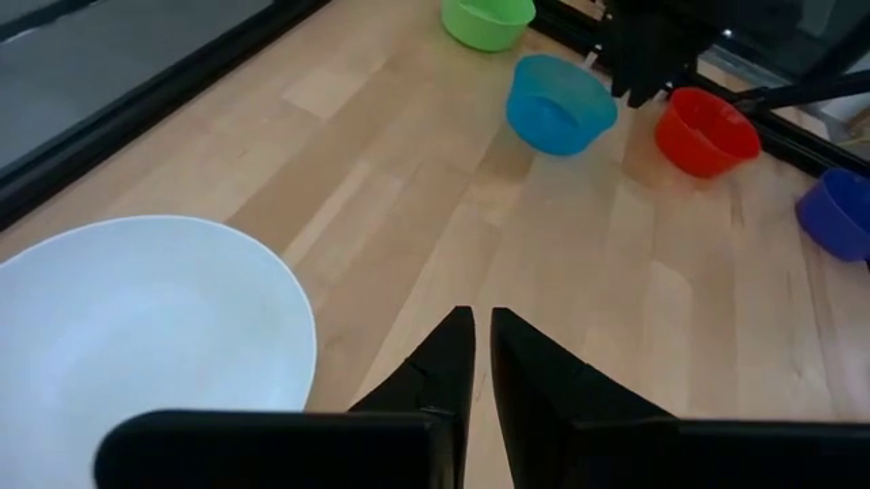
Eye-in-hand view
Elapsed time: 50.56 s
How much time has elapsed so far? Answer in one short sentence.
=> The elapsed time is 50.56 s.
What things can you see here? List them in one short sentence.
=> I can see a white dish, green, blue, red and purple bowls, black gripper fingers, and some black equipment around a tabletop.
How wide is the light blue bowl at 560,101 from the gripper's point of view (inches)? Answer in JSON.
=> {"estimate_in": 4.5}
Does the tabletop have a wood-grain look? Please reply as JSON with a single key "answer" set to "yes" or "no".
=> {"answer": "yes"}
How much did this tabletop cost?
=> Can't tell from the photo.
